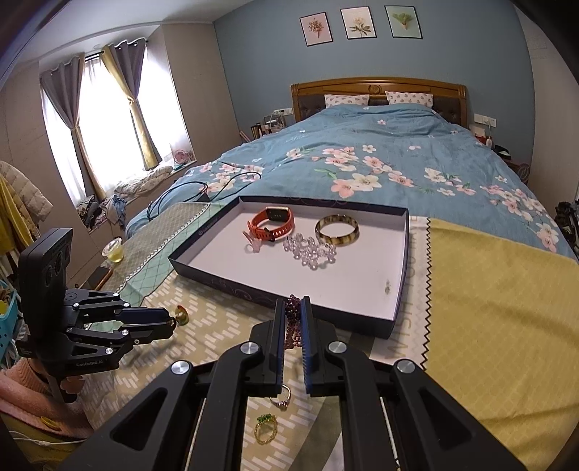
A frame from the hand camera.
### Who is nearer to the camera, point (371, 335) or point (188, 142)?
Point (371, 335).

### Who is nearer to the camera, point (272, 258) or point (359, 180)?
Point (272, 258).

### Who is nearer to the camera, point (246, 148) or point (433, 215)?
Point (433, 215).

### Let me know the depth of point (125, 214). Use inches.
About 65.7 inches.

